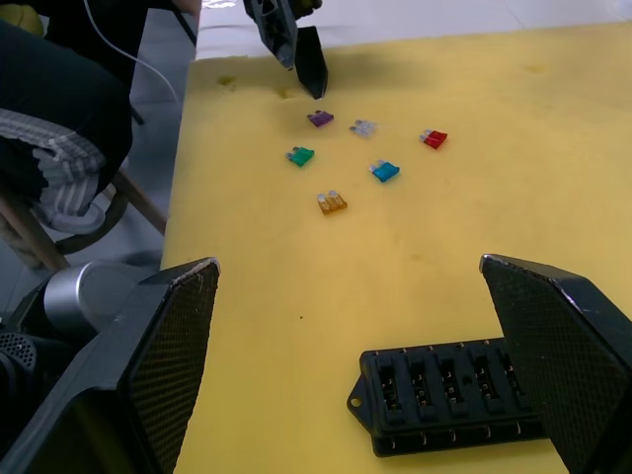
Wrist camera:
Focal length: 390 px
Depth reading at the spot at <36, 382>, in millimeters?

Depth: 302 millimetres.

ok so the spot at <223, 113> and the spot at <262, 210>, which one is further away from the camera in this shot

I think the spot at <223, 113>.

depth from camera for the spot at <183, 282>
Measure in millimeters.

It's roughly 79 millimetres from the lens.

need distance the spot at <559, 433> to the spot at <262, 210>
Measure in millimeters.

Roughly 236 millimetres in a straight line.

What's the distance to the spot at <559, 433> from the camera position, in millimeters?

Its depth is about 73 millimetres.

